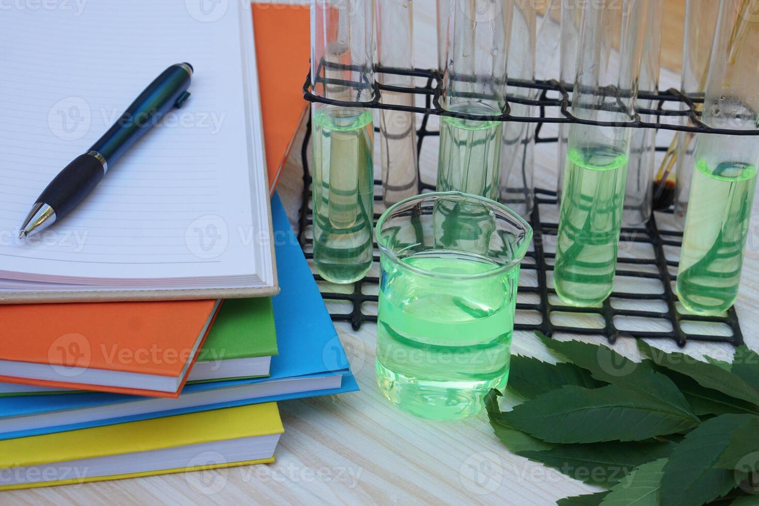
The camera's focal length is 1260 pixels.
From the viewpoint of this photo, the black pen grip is 48.9 centimetres away.
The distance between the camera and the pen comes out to 51.3 centimetres.
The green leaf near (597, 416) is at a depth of 45.2 centimetres.
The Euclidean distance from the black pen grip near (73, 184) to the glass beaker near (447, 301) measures 15.2 centimetres.
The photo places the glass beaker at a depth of 48.3 centimetres.
